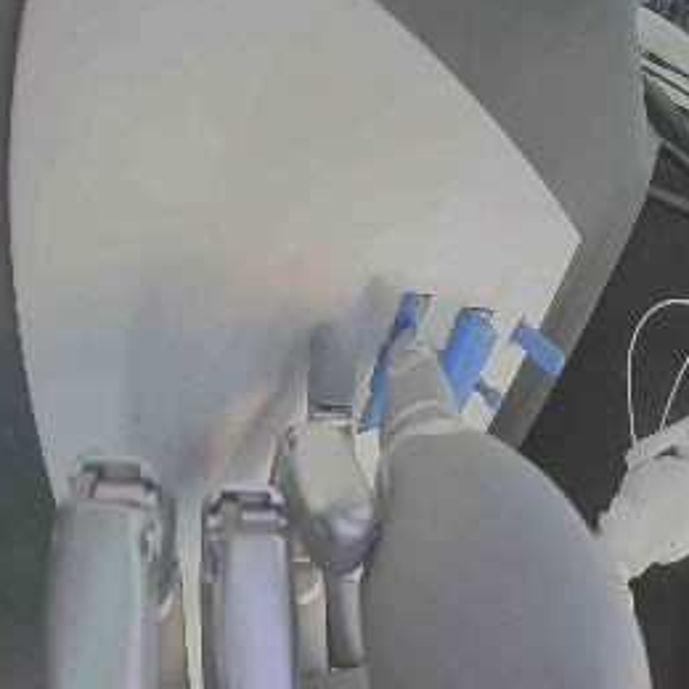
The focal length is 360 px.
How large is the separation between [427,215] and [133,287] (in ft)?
0.348

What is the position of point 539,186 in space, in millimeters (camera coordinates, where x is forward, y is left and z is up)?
(200, -116, 84)

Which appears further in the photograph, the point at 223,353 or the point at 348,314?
the point at 348,314

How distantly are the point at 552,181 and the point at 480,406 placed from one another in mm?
159

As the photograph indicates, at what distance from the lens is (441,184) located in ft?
0.450

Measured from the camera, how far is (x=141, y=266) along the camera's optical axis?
7.7 centimetres

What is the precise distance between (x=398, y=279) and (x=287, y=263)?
0.176 ft

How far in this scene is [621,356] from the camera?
0.629 metres

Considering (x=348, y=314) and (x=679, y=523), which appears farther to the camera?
(x=679, y=523)

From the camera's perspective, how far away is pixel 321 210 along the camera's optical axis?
4.19 inches

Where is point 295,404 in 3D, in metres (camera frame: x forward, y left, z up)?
(0.134, 0.019, -0.018)

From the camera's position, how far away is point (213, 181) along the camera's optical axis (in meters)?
0.081

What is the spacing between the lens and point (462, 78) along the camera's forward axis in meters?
0.122

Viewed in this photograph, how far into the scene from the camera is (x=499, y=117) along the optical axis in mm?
146

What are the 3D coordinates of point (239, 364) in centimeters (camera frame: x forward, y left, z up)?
(10.8, 3.2, -0.4)

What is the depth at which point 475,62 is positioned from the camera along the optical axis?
12.2cm

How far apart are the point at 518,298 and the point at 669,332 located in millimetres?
620

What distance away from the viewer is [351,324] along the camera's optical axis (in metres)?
0.135

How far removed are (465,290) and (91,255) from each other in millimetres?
166

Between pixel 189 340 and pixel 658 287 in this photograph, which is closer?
pixel 189 340

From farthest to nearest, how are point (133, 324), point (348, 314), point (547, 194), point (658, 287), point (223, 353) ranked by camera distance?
point (658, 287)
point (547, 194)
point (348, 314)
point (223, 353)
point (133, 324)

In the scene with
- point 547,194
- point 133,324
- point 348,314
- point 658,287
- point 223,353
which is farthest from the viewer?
point 658,287

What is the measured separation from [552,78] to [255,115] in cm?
16.8
